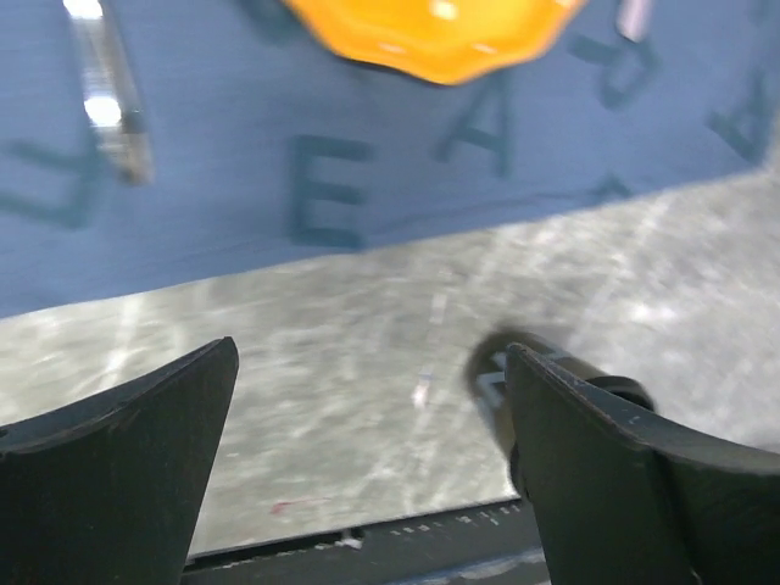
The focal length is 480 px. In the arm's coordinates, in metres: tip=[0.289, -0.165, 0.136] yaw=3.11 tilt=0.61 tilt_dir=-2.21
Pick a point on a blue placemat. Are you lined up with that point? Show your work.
Blue placemat: at (296, 152)
Spot straight below the gripper: (294, 247)
Gap right in the image ≈ 0.004 m
Gap up in the image ≈ 0.049 m
Image right, in the arm's axes = (cos(yaw), sin(yaw)) = (cos(3.11), sin(3.11)) = (-1.000, 0.032)
Image up, in the arm's axes = (-sin(yaw), cos(yaw)) = (-0.032, -1.000)
Move = gap right * image right + gap up * image up = 0.004 * (-1.000, 0.032) + 0.049 * (-0.032, -1.000) = (-0.006, -0.049) m
Goal = tip + move = (0.289, -0.165) + (-0.006, -0.049) = (0.283, -0.214) m
Length of the move = sqrt((-0.006)^2 + (-0.049)^2) = 0.049 m
Lined up (within 0.02 m)? 0.049 >= 0.02, so no
